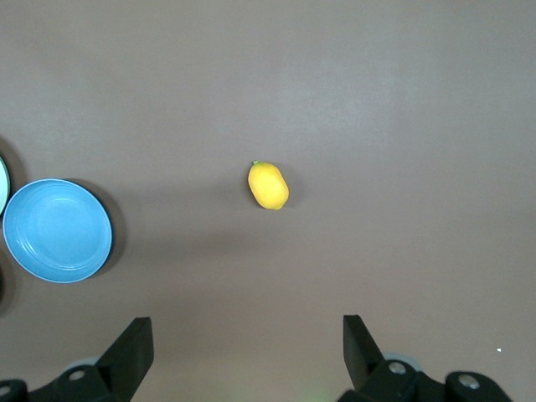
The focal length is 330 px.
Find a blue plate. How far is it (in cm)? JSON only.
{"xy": [56, 225], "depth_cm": 60.2}
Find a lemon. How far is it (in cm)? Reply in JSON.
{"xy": [269, 188], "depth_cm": 54.8}
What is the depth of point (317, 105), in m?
0.576
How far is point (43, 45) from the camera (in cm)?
55.9
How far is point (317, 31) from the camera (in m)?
0.554
